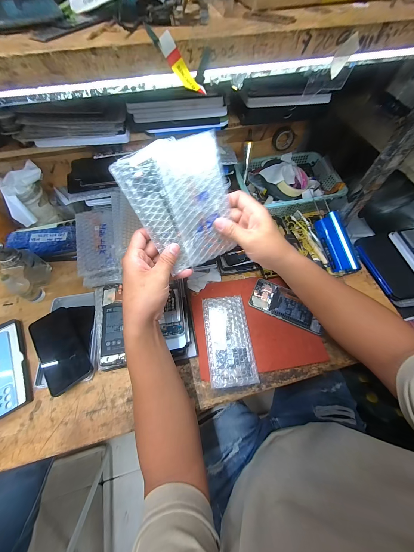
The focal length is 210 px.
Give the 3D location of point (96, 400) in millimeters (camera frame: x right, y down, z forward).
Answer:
(-195, 222, 369)

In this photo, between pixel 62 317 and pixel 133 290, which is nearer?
pixel 133 290

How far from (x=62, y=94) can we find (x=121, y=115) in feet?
0.71

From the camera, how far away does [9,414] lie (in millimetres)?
355

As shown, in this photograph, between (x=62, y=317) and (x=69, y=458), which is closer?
(x=62, y=317)

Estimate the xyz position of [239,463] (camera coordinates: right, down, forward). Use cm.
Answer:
(6.5, 37.1, 41.2)

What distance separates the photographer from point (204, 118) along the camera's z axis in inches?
15.97

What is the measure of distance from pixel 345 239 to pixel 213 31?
1.548 ft

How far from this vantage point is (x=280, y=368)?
39.6 centimetres

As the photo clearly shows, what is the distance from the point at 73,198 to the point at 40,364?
342 millimetres

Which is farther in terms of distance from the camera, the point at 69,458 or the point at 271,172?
the point at 69,458

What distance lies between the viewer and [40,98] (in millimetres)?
197

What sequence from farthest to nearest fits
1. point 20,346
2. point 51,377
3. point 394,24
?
point 20,346
point 51,377
point 394,24

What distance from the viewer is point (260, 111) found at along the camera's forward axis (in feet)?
1.40

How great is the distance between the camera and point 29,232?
1.610 ft

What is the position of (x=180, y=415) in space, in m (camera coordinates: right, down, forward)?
(-0.038, 0.201, 0.300)

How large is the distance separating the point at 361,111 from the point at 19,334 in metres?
0.82

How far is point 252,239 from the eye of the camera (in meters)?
0.30

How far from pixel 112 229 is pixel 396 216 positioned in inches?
33.26

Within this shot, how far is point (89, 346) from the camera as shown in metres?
0.40

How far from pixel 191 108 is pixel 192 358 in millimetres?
471

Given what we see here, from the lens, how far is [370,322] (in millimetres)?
301

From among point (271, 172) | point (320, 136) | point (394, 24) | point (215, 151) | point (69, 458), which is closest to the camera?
point (394, 24)
